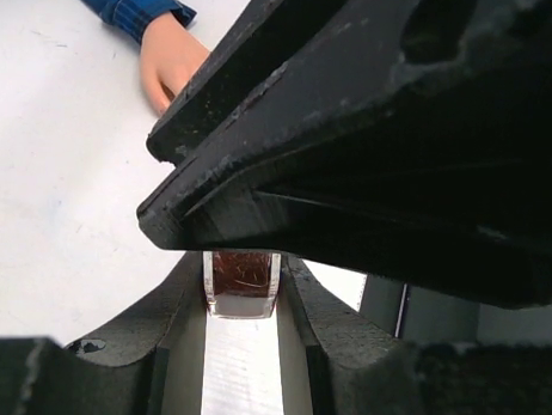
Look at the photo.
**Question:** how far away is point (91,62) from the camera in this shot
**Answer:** around 53.8 centimetres

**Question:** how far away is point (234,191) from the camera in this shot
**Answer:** around 8.2 centimetres

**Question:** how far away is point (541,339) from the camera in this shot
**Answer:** around 40.6 centimetres

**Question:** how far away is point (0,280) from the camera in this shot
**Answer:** around 39.9 centimetres

